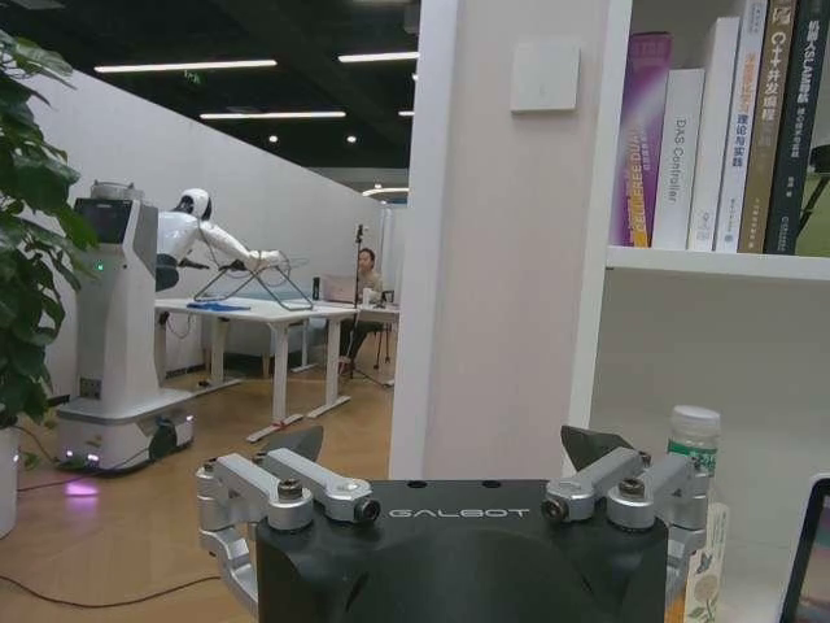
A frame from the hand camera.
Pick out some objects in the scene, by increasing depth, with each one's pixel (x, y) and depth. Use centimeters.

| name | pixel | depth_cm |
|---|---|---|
| book | [808, 46] | 43.4 |
| book | [699, 597] | 44.5 |
| white plastic bottle | [695, 431] | 44.8 |
| book | [745, 103] | 44.9 |
| book | [720, 46] | 44.9 |
| book | [750, 240] | 45.4 |
| book | [681, 121] | 46.9 |
| book | [649, 55] | 47.1 |
| white wall switch | [545, 75] | 67.2 |
| green potted plant | [42, 238] | 174.5 |
| white desk | [269, 313] | 315.0 |
| laptop | [333, 288] | 460.8 |

